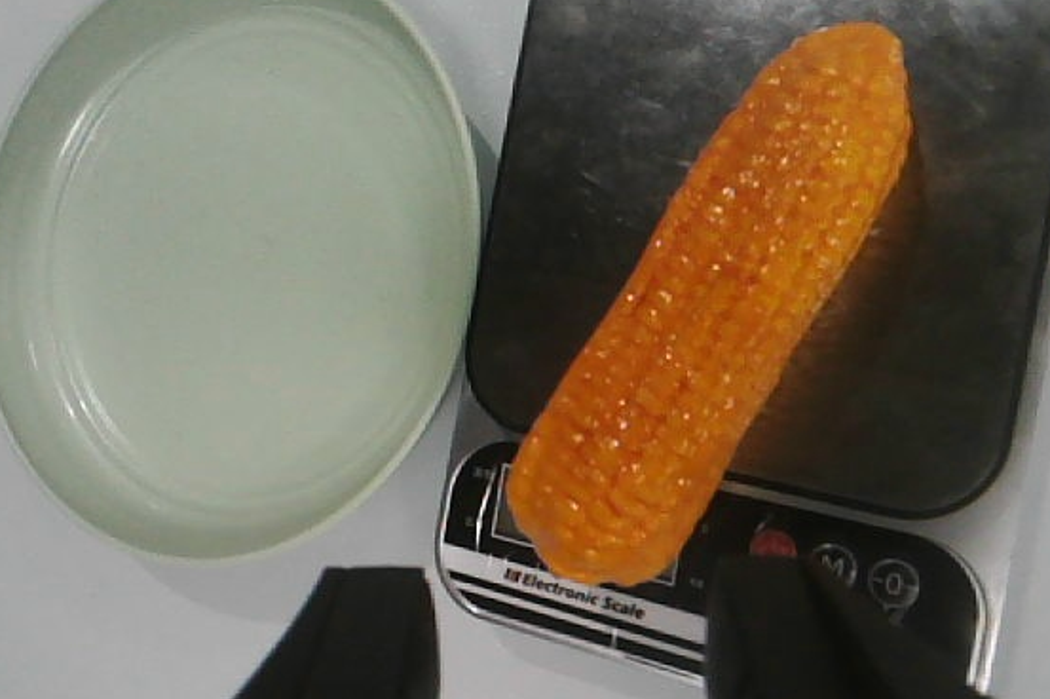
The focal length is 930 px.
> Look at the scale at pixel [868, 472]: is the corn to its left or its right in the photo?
left
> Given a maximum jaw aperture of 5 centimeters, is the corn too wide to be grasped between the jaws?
no
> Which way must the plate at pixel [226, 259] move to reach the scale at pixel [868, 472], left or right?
right
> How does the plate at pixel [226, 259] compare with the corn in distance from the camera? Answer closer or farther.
farther
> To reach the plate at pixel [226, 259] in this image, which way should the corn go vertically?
up
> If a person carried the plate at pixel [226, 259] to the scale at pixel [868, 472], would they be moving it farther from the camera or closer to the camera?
closer
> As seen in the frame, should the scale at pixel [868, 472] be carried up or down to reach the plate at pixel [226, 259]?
up
